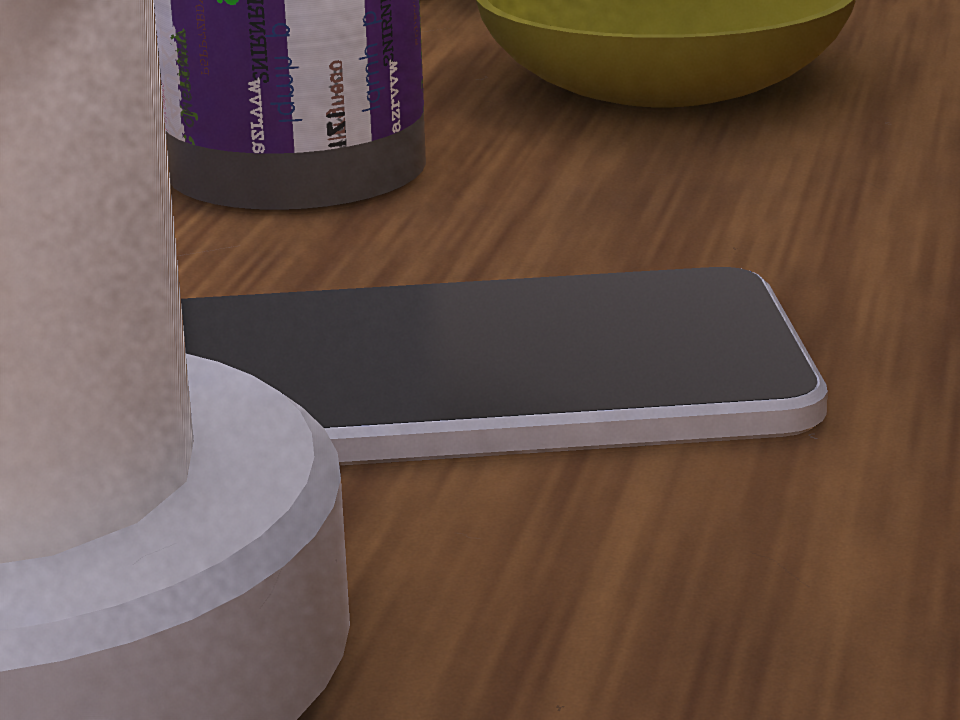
Operator: Check if the bowl seen at [664, 57] is closer to camera than the phone seen at [524, 362]. (Y/N)
Robot: N
Operator: Camera distance of the spot at [203, 453]?
Robot: about 35 cm
Operator: Depth estimate for the spot at [150, 60], please.
Robot: about 32 cm
